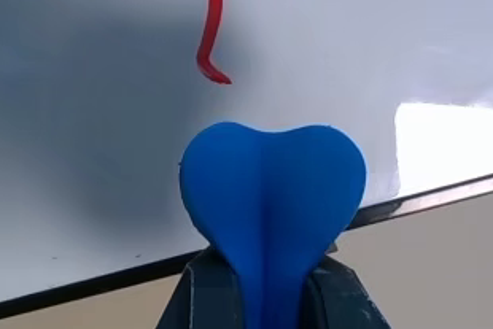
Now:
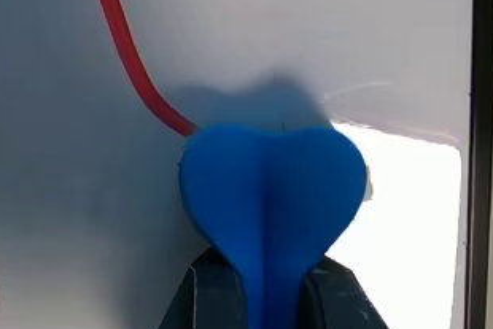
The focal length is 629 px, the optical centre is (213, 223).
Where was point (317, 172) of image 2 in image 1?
moved
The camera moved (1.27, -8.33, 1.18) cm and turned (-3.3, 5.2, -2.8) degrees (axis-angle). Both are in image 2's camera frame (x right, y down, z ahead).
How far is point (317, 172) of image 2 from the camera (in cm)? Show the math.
In image 1: it moved, so can't triangulate
Estimated depth ~ 11.2 cm
